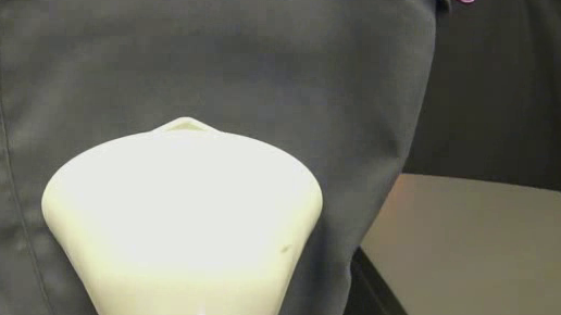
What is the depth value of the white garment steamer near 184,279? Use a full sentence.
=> The white garment steamer near 184,279 is at a depth of 101 mm.
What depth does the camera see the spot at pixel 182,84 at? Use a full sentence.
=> The distance from the camera to the spot at pixel 182,84 is 148 mm.
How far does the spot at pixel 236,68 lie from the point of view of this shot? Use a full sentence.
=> The spot at pixel 236,68 has a depth from the camera of 156 mm.
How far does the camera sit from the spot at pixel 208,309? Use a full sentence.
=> From the lens, the spot at pixel 208,309 is about 100 mm away.
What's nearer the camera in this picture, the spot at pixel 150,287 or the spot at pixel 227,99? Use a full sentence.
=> In the comparison between the spot at pixel 150,287 and the spot at pixel 227,99, the closer to the camera is the spot at pixel 150,287.
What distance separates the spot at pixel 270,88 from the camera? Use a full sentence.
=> The spot at pixel 270,88 has a depth from the camera of 163 mm.
